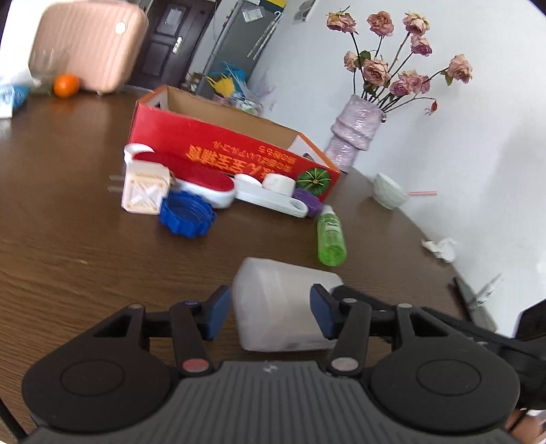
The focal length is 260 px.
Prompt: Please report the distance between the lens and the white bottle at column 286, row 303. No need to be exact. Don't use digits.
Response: one hundred fifty-two millimetres

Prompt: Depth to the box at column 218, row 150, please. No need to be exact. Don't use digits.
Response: three hundred thirty-one millimetres

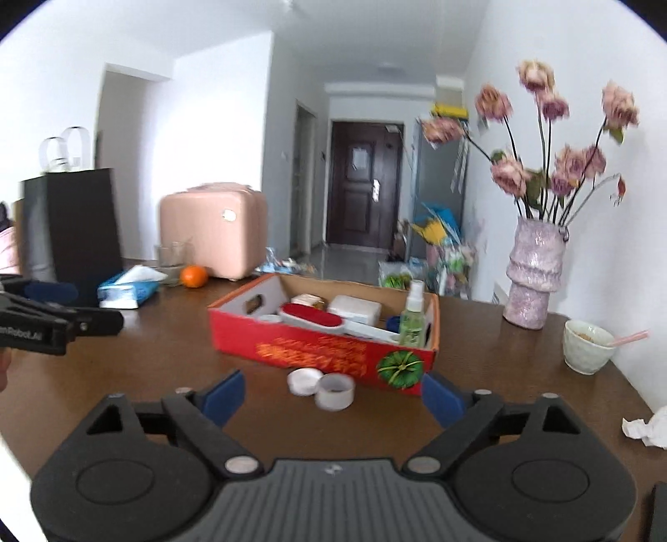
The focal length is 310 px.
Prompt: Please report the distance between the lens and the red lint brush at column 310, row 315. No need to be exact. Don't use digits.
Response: five hundred thirty millimetres

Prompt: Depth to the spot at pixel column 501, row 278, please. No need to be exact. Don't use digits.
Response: one thousand four hundred forty-five millimetres

